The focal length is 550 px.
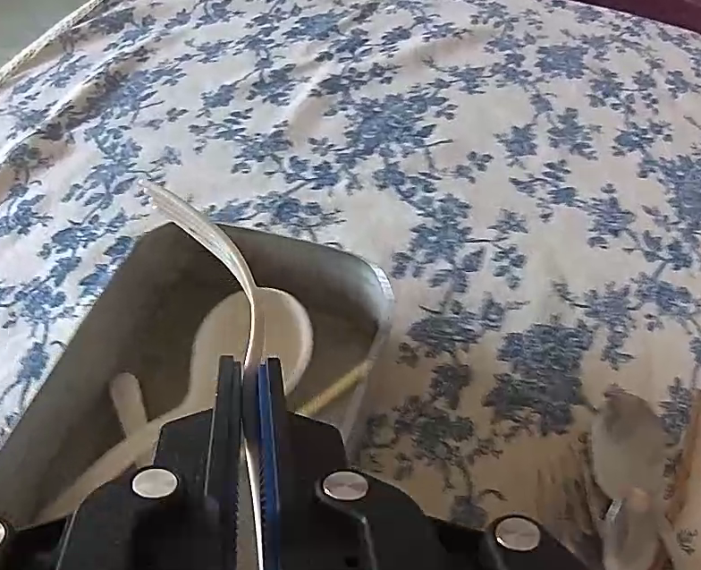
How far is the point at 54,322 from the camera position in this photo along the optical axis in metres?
0.282

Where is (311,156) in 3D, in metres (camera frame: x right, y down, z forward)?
(-0.025, -0.085, 0.359)

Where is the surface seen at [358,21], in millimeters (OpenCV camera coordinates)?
(16, -251, 488)

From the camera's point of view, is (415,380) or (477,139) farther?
(477,139)

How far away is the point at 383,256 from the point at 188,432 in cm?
22.3

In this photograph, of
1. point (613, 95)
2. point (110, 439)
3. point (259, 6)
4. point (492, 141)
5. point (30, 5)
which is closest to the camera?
point (110, 439)

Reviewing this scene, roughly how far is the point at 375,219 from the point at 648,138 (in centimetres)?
23.2

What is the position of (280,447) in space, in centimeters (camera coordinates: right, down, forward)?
(-1.2, 2.9, 9.3)

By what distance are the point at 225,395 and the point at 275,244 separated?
0.484 ft

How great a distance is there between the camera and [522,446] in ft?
0.777

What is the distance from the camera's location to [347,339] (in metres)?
0.266

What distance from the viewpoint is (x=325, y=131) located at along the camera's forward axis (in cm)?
37.9

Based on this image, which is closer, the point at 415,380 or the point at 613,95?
the point at 415,380

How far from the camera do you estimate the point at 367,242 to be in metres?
0.313

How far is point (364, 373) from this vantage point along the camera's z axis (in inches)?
9.94

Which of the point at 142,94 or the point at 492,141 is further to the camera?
the point at 142,94

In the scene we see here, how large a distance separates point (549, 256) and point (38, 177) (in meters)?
0.363

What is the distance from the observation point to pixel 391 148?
14.39 inches

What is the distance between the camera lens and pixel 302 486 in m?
0.086

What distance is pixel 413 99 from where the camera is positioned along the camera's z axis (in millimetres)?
401

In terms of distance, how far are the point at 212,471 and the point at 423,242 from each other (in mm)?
241

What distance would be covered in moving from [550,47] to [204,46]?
1.069 feet

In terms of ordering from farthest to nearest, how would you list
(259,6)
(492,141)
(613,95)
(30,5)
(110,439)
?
(30,5), (259,6), (613,95), (492,141), (110,439)
